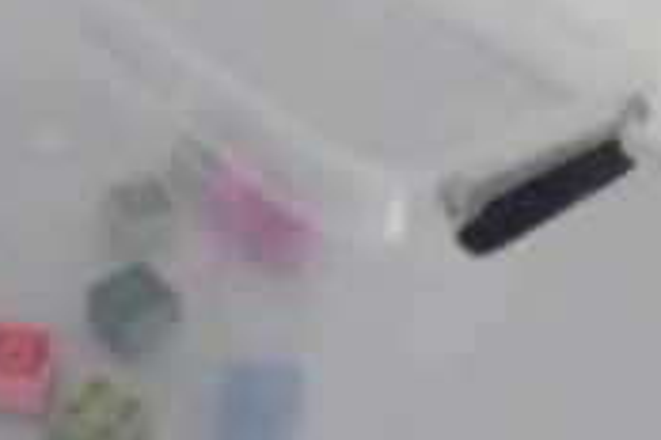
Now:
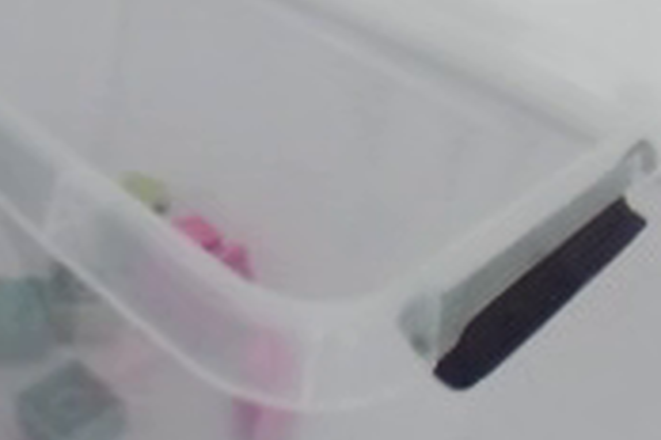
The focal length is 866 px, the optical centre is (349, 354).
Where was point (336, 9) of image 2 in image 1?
out of view
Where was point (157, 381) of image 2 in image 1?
[211, 285]
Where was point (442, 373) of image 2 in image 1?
[466, 238]
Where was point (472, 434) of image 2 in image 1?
[481, 354]
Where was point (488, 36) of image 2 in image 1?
[516, 8]
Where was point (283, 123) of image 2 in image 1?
[337, 72]
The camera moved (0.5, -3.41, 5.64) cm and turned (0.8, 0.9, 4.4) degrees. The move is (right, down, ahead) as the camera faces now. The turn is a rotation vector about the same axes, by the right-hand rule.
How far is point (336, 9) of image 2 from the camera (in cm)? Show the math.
In image 1: out of view, so can't triangulate
Estimated depth ~ 31.7 cm
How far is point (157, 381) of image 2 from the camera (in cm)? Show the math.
In image 1: (211, 285)
Lens distortion: small
Without the rotation = (211, 285) rotated by (-0.8, -0.9, -4.4) degrees = (193, 308)
Shift in y = 308 - 381 = -73 px
Pixels from centre = 308 - 354 = -46 px
Depth = (focal length * move down - pixels from centre * move ahead) / shift = (866 * (-3.41) - (-46) * 5.64) / (-73) = (-2953.06 - (-259.44)) / (-73) = -2693.62 / (-73) = 36.9 cm
